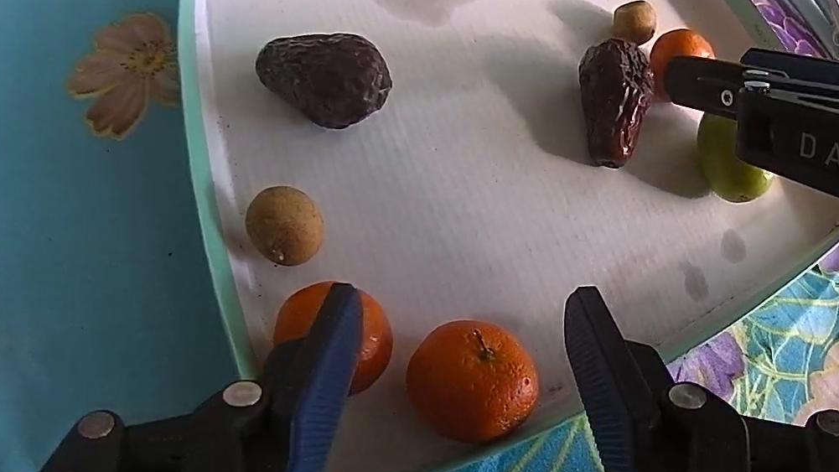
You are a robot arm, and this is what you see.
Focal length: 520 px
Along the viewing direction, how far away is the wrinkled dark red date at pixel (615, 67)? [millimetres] 204 millimetres.
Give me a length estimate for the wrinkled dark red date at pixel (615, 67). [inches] 2.1 inches.
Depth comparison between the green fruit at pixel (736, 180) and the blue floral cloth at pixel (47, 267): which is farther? The green fruit.
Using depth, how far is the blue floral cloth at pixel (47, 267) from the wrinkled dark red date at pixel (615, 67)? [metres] 0.244 metres.
